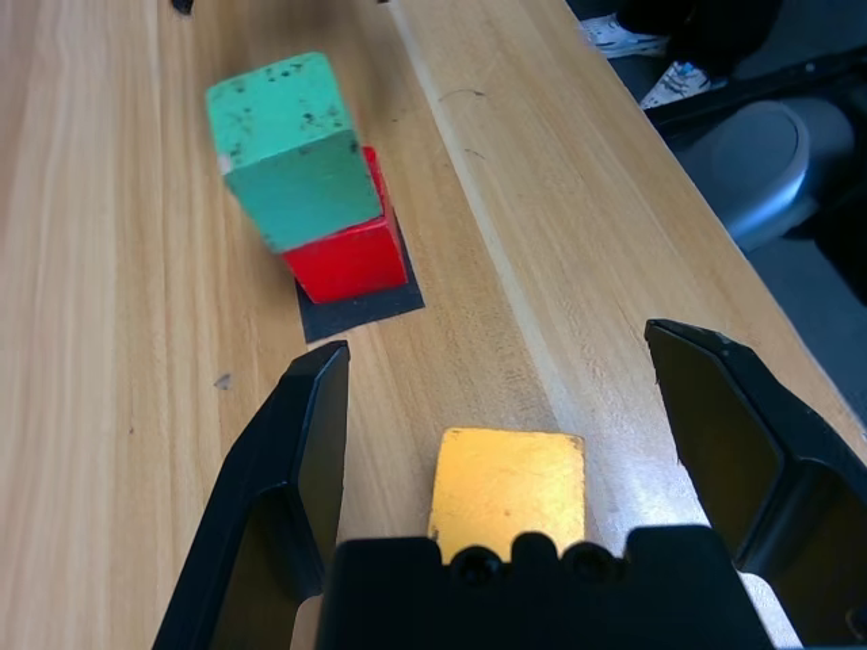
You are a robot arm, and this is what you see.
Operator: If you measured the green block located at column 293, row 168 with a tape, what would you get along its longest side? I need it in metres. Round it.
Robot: approx. 0.06 m
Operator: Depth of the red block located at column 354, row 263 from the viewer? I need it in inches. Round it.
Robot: approx. 8 in
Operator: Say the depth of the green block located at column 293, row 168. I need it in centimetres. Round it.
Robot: approx. 16 cm
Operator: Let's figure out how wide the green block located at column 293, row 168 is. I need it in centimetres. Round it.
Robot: approx. 4 cm
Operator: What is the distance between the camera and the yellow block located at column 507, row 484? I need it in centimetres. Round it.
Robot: approx. 14 cm
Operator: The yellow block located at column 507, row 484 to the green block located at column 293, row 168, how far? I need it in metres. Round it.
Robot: approx. 0.11 m
